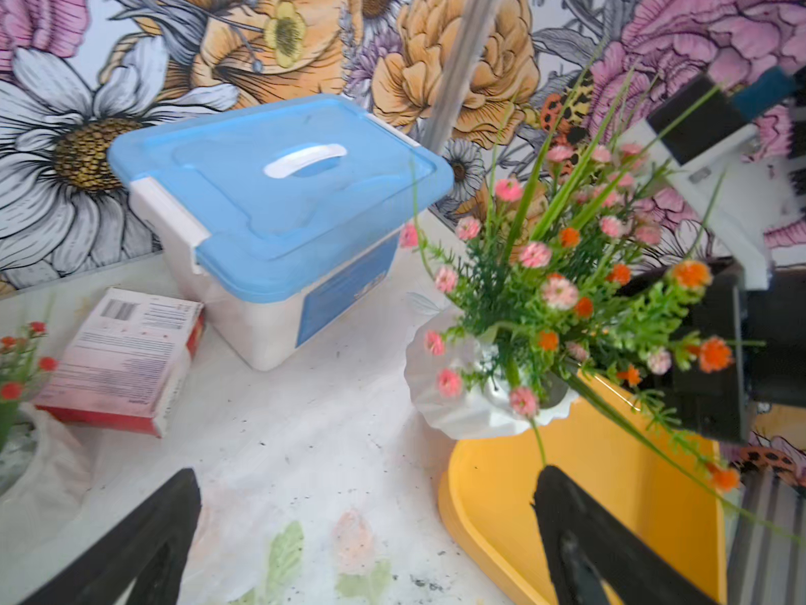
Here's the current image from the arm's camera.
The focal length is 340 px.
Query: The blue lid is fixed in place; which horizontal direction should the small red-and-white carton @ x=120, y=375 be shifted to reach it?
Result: Right.
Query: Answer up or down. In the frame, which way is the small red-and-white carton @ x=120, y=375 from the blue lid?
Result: Down.
